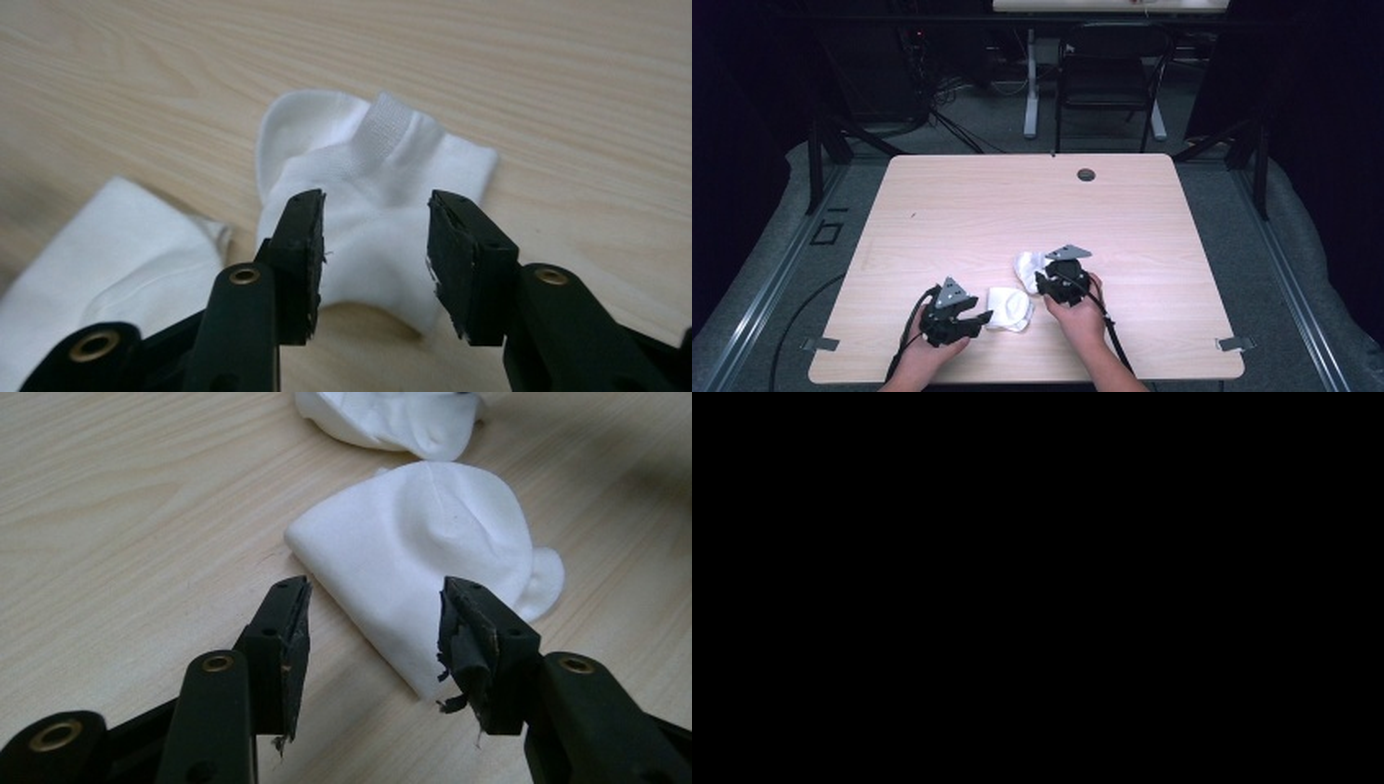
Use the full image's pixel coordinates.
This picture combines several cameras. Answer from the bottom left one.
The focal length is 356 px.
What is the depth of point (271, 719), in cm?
7.5
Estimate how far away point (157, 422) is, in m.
0.18
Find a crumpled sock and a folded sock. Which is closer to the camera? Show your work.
Crumpled sock: pixel (392, 420), depth ≈ 18.4 cm
Folded sock: pixel (425, 546), depth ≈ 13.7 cm
Comparison: 13.7 < 18.4
Closer: folded sock
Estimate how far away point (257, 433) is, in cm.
18.6
